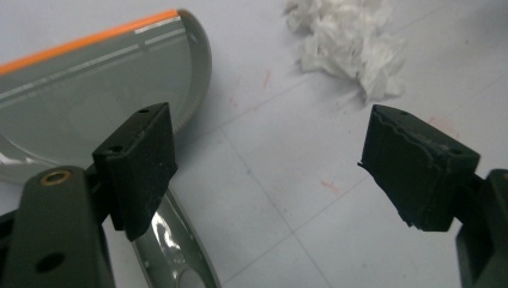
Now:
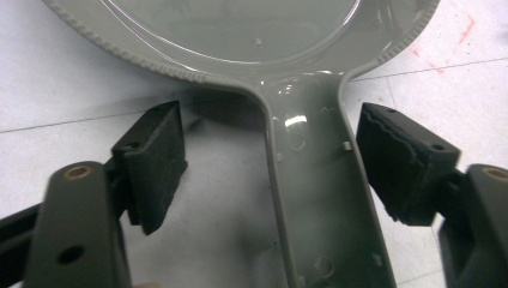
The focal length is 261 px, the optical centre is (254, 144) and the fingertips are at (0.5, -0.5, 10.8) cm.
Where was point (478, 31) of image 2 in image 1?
[274, 76]
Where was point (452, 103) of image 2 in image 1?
[269, 126]
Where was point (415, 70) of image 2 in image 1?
[237, 115]
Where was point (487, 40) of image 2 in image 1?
[281, 79]
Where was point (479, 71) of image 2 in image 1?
[282, 99]
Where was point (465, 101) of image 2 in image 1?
[278, 121]
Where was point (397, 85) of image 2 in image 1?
[228, 129]
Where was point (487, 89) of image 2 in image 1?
[290, 108]
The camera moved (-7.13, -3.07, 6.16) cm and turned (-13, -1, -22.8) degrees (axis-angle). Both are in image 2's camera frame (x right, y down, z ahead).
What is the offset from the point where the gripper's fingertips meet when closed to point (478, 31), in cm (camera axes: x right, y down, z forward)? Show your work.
Same point in image 1: (274, 76)
Lens distortion: small
Without the rotation = (274, 76) rotated by (13, 1, 22.8) degrees = (320, 25)
Disparity in x = 320 - 478 = -158 px
Pixels from centre = 320 - 254 = 66 px
Depth = (focal length · move right - pixels from centre · move ahead) / disparity = (261 · (-7.13) - 66 · 6.16) / (-158) = (-1860.93 - 406.56) / (-158) = -2267.49 / (-158) = 14.4 cm
Right of the camera ≈ 12.5 cm
Down from the camera ≈ -6.3 cm
From the fingertips = (right, down, depth) - fingertips = (12.5, -6.3, 14.4) - (0.5, -0.5, 10.8) = (12.0, -5.8, 3.6) cm
Is that point where the fingertips would close? no
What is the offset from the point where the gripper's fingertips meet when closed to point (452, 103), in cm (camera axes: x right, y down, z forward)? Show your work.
Same point in image 1: (269, 126)
Lens distortion: small
Without the rotation = (269, 126) rotated by (13, 1, 22.8) degrees = (292, 75)
Disparity in x = 292 - 452 = -160 px
Pixels from centre = 292 - 254 = 38 px
Depth = (focal length · move right - pixels from centre · move ahead) / disparity = (261 · (-7.13) - 38 · 6.16) / (-160) = (-1860.93 - 234.08) / (-160) = -2095.01 / (-160) = 13.1 cm
Right of the camera ≈ 10.1 cm
Down from the camera ≈ -2.1 cm
From the fingertips = (right, down, depth) - fingertips = (10.1, -2.1, 13.1) - (0.5, -0.5, 10.8) = (9.6, -1.6, 2.3) cm
Is that point where the fingertips would close? no
